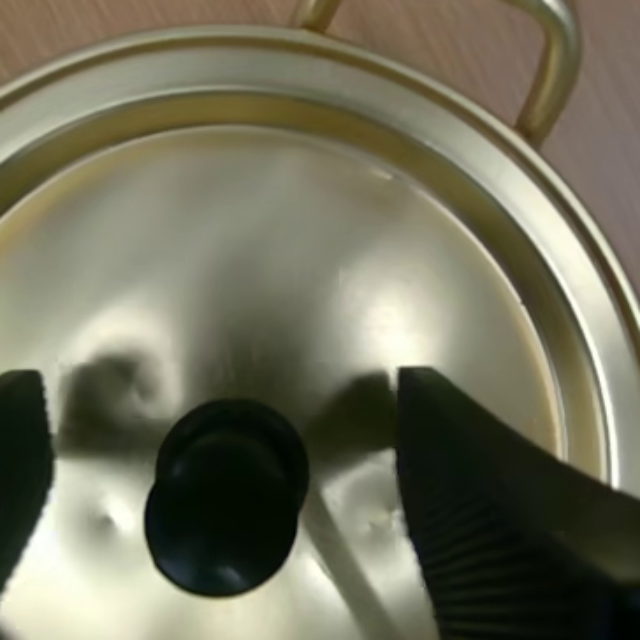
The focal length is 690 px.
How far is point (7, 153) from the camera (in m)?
0.136
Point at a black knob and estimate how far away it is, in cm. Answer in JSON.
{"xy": [229, 494], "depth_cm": 10.6}
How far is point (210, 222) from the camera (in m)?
0.140
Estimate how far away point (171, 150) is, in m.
0.141
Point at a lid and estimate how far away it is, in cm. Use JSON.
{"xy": [248, 240], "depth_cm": 14.0}
